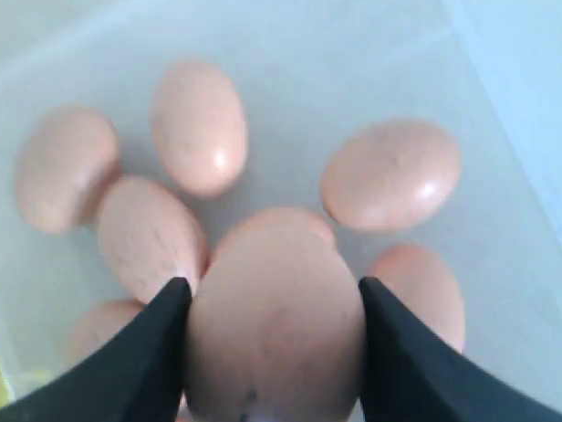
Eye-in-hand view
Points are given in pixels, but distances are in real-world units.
**Question:** Can you estimate how far the spot at pixel (203, 71) is from the spot at pixel (394, 19)? Round it.
**Answer:** Approximately 11cm.

**Question:** quick q: the spot at pixel (357, 192) under 7cm from the cam?
**Answer:** No

**Question:** If I'm looking through this camera, how far away is the spot at pixel (92, 365)? Round it.
**Answer:** Estimated at 8cm.

**Question:** Where along the depth axis is the spot at pixel (203, 71), counting from the camera? Round it.
**Answer:** It's roughly 20cm from the lens.

**Question:** What distance separates the spot at pixel (242, 196) from the camera? Round it.
**Answer:** About 23cm from the camera.

**Question:** Need to know if the spot at pixel (376, 290) is further from the camera than the spot at pixel (394, 19).
**Answer:** No

**Question:** What's the distance from my viewpoint to the spot at pixel (464, 36)? Round it.
**Answer:** The spot at pixel (464, 36) sits about 23cm away.

**Question:** Estimate, in the real 3D scene, the distance from the spot at pixel (242, 196) to the spot at pixel (357, 192). Round it.
**Answer:** ~7cm

